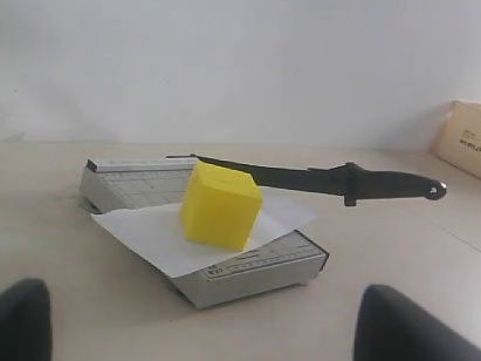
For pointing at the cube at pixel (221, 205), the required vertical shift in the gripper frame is down.
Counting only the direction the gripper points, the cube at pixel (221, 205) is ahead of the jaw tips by 39 centimetres.
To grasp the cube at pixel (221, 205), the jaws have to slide right.
